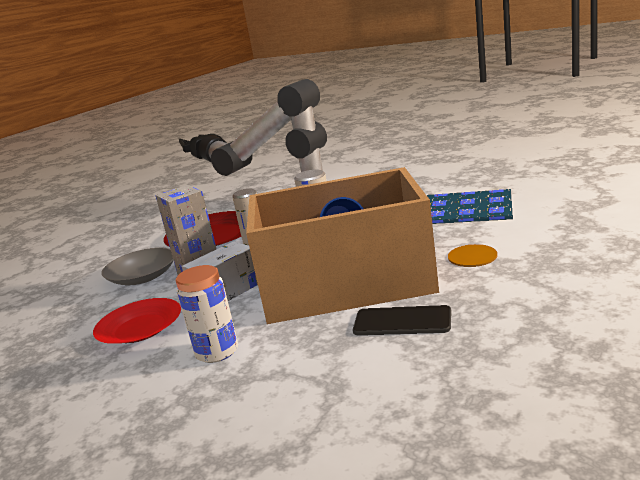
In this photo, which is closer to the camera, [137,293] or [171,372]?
[171,372]

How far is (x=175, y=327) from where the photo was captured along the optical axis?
111.2cm

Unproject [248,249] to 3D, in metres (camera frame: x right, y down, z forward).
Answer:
(-0.135, 0.018, 1.185)

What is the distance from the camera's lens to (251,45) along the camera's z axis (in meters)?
5.222

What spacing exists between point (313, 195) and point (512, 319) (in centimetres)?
43.4

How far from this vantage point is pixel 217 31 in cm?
487.4

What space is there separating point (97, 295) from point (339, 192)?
0.549 m

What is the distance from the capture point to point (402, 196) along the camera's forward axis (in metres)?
1.200

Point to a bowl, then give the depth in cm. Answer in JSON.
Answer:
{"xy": [138, 266], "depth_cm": 138.8}

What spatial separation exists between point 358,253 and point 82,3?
3.539 metres

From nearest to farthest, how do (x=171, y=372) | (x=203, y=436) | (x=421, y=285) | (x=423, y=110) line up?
(x=203, y=436) → (x=171, y=372) → (x=421, y=285) → (x=423, y=110)

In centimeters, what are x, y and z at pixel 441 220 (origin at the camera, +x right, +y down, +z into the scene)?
(26.1, -4.2, 134.6)

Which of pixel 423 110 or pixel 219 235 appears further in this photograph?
pixel 423 110

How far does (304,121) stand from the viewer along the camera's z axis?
58.61 inches

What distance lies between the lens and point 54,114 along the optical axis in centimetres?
375.7

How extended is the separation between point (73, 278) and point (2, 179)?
134.3cm

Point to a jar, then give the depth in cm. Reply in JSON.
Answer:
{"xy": [206, 313], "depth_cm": 94.4}

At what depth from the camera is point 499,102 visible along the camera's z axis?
7.578ft

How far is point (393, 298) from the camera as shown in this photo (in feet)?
3.504
